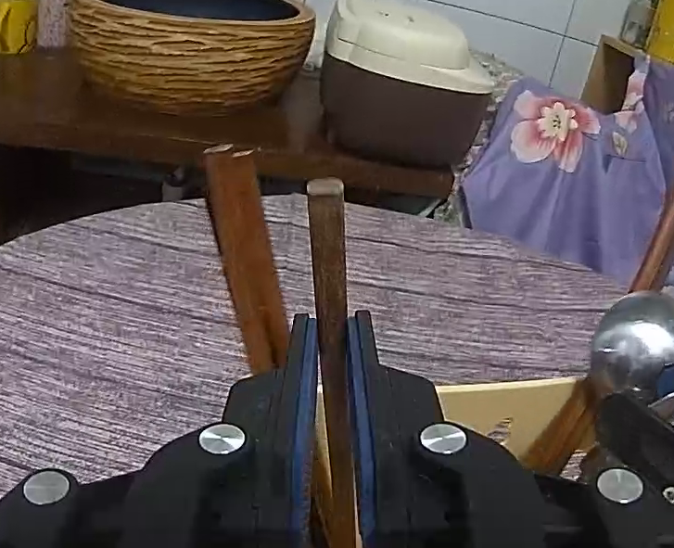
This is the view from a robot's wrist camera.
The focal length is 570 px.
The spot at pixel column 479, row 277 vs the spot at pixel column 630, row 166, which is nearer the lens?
The spot at pixel column 479, row 277 sits closer.

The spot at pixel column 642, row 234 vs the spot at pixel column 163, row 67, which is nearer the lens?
The spot at pixel column 163, row 67 sits closer.

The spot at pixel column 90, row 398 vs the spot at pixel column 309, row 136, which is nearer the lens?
The spot at pixel column 90, row 398 sits closer.

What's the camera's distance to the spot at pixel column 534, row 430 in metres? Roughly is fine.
I'd say 0.22 m.

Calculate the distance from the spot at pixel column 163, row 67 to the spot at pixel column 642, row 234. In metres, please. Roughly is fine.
Roughly 0.80 m.

